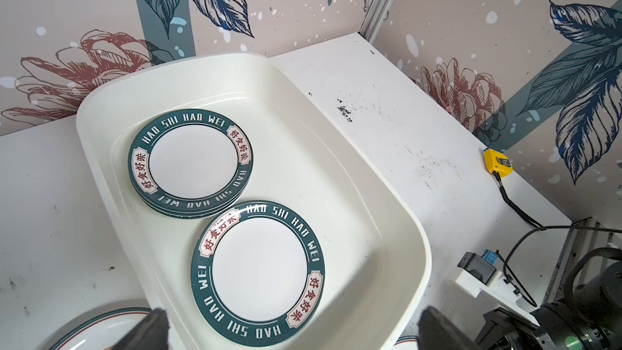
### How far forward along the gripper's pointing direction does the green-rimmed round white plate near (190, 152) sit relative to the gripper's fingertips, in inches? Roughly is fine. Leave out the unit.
13

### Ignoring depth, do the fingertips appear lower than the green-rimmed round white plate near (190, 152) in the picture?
yes

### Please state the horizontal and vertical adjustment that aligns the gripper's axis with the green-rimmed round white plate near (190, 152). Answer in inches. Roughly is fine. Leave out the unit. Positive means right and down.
(-6, 3)

